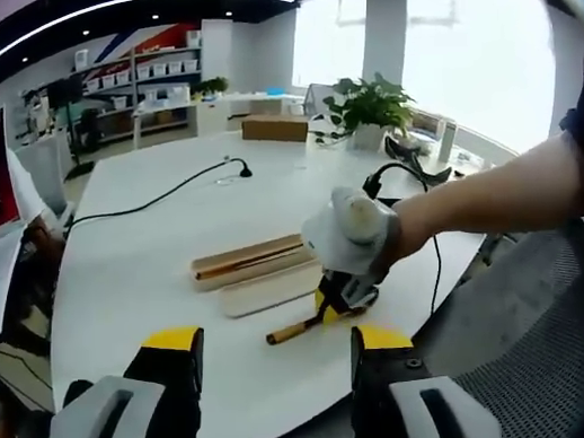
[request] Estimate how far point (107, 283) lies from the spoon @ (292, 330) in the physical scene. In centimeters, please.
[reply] The segment joining the spoon @ (292, 330) and point (107, 283) has a length of 32.9 cm.
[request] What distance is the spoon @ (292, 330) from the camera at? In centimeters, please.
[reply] The estimated depth of the spoon @ (292, 330) from the camera is 29.4 cm.
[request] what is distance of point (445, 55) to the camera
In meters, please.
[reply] From where the picture was taken, point (445, 55) is about 1.613 m away.
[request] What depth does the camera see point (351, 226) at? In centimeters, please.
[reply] The camera is separated from point (351, 226) by 17.6 cm.
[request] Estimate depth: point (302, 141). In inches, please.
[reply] The estimated depth of point (302, 141) from the camera is 41.3 in.
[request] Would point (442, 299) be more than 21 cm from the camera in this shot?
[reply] Yes.
